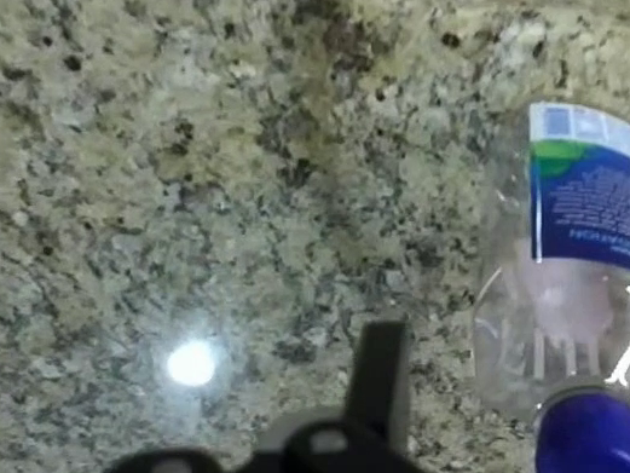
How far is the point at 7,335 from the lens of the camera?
0.481 metres

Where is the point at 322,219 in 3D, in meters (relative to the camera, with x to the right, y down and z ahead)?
(0.004, -0.008, 0.410)

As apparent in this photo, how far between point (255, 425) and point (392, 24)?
238mm

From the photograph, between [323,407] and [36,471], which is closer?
[323,407]

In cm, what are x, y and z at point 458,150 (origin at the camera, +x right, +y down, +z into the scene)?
(6.2, -3.7, 37.7)

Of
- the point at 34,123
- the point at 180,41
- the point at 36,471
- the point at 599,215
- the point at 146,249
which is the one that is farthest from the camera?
the point at 36,471

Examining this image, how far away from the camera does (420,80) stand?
36.4cm

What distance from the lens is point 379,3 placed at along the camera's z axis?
350 mm

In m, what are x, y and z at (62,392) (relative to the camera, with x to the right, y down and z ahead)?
(-0.130, 0.083, 0.499)

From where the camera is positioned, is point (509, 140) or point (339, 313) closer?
point (509, 140)

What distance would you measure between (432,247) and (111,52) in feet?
0.513

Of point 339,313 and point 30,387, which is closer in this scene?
point 339,313

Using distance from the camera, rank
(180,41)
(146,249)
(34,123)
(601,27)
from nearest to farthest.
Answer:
(601,27)
(180,41)
(34,123)
(146,249)

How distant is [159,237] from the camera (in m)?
0.432

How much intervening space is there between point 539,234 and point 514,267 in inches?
0.55

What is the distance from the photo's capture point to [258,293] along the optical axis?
0.440m

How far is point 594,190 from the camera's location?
0.281 meters

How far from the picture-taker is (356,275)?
423mm

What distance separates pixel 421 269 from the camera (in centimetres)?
41.5

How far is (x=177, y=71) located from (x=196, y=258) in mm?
93

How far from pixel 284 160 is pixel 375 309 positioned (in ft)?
0.288

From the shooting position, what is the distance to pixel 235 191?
1.345 feet

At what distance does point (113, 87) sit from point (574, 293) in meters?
0.225
